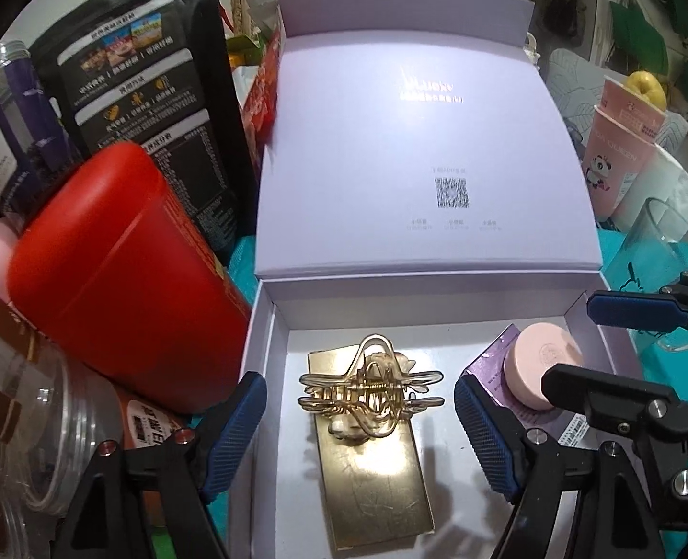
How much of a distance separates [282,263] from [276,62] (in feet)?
0.539

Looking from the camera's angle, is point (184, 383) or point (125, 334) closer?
point (125, 334)

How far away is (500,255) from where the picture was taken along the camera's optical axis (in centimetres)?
14.7

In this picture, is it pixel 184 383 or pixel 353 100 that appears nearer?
pixel 184 383

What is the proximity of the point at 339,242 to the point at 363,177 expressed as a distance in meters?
0.041

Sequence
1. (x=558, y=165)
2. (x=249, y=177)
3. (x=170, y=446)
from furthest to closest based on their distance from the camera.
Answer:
(x=249, y=177) → (x=558, y=165) → (x=170, y=446)

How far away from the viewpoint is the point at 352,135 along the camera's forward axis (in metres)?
0.166

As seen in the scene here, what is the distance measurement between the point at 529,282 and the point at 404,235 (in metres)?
0.083

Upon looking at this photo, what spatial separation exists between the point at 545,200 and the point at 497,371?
11.2 cm

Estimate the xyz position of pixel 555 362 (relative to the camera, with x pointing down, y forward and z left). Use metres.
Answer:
(0.044, 0.127, -0.116)

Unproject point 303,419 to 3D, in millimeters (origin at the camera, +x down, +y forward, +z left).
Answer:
(83, 160, 25)

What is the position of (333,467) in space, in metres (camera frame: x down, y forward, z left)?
(0.082, 0.110, 0.006)

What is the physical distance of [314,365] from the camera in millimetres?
142

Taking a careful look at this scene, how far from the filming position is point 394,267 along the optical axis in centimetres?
15.2

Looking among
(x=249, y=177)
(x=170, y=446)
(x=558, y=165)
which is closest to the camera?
(x=170, y=446)

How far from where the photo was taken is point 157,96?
0.134m

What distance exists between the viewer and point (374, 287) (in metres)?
0.159

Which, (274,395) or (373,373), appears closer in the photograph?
(373,373)

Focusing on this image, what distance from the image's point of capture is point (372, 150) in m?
0.163

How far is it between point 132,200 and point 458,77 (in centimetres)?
22.0

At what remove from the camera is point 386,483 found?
10.4 cm

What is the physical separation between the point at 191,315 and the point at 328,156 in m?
0.116

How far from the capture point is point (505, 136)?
0.159 metres
